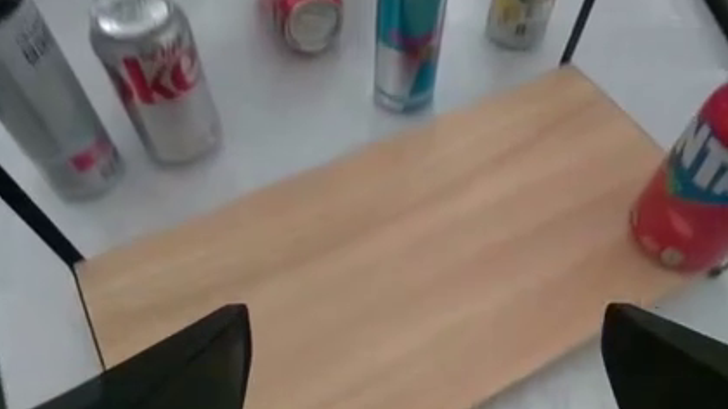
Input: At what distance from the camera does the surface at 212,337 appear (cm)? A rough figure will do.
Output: about 9 centimetres
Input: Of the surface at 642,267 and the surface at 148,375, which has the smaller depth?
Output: the surface at 148,375
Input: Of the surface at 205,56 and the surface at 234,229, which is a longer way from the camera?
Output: the surface at 205,56
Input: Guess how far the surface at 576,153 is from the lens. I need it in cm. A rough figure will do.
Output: about 41 centimetres
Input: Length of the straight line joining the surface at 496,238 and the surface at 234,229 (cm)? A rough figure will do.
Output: about 17 centimetres
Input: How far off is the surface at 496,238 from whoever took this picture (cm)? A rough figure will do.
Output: about 37 centimetres
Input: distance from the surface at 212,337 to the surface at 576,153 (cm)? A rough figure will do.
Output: about 38 centimetres
